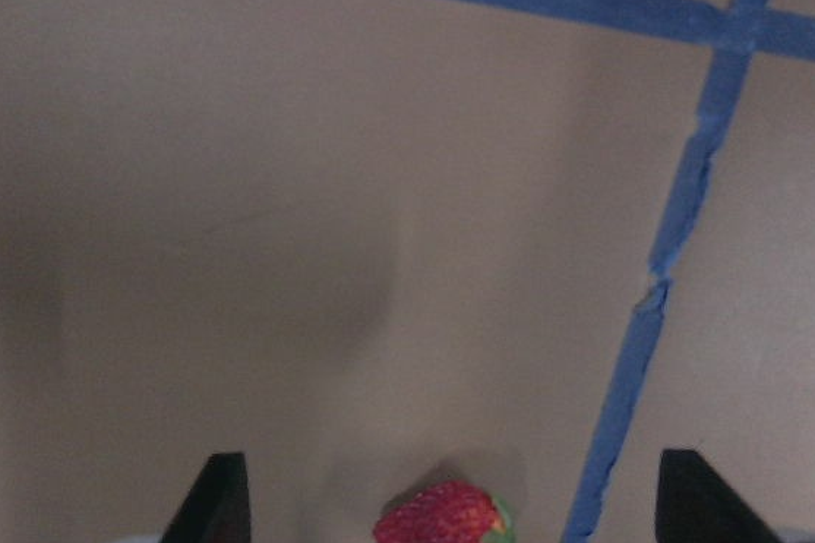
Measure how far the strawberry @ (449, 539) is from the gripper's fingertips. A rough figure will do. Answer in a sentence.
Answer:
The strawberry @ (449, 539) lies roughly 3 centimeters from the fingertips.
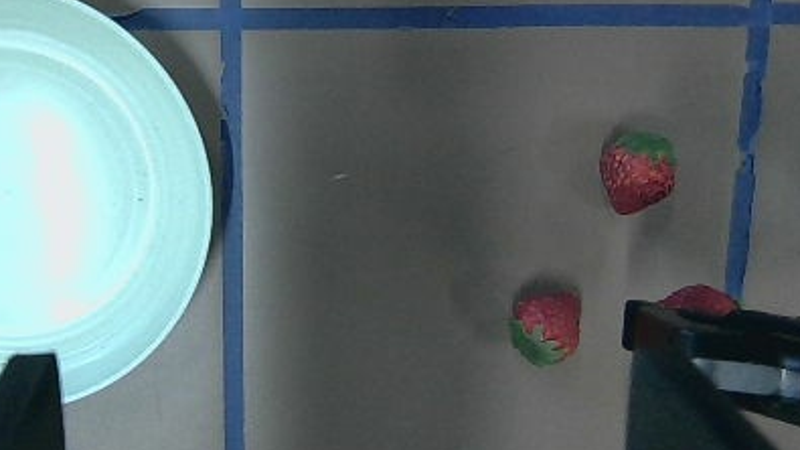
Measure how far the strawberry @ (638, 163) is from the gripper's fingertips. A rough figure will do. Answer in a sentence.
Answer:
The strawberry @ (638, 163) lies roughly 29 centimeters from the fingertips.
